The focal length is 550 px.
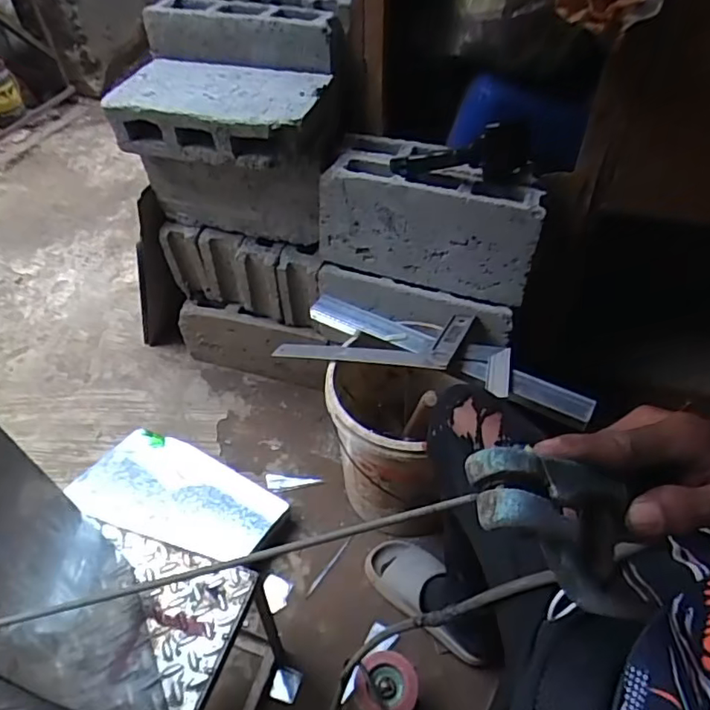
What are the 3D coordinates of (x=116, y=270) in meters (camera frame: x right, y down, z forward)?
(-0.778, -0.276, 1.807)

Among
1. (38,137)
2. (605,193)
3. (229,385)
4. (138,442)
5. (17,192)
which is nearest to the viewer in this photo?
(605,193)

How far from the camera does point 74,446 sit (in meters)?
1.293

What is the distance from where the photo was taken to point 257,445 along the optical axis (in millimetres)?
1309

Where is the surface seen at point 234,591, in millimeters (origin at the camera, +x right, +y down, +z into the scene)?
(-165, 322, 754)

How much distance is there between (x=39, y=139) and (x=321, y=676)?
8.156 ft

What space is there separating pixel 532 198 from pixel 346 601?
2.595ft

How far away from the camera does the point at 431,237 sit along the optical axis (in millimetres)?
1006

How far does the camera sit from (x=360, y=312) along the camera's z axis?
42.75 inches

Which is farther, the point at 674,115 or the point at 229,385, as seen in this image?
the point at 229,385

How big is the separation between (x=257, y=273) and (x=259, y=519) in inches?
20.88

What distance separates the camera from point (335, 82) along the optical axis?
105.3 centimetres

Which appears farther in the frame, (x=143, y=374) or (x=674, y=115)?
(x=143, y=374)

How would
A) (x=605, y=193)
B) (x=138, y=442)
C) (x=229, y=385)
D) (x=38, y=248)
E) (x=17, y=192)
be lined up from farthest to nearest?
(x=17, y=192), (x=38, y=248), (x=229, y=385), (x=138, y=442), (x=605, y=193)

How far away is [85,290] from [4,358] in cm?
32.3

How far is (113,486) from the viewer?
1228 millimetres

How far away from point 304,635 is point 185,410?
626 millimetres

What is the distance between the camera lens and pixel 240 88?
102.3cm

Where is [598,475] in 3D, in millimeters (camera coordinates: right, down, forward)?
(127, 63, 289)

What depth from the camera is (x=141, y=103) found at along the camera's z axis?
3.283 ft

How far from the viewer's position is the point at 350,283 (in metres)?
1.113

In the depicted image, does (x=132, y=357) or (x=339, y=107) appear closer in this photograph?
(x=339, y=107)

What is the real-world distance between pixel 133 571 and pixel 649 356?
1185 millimetres
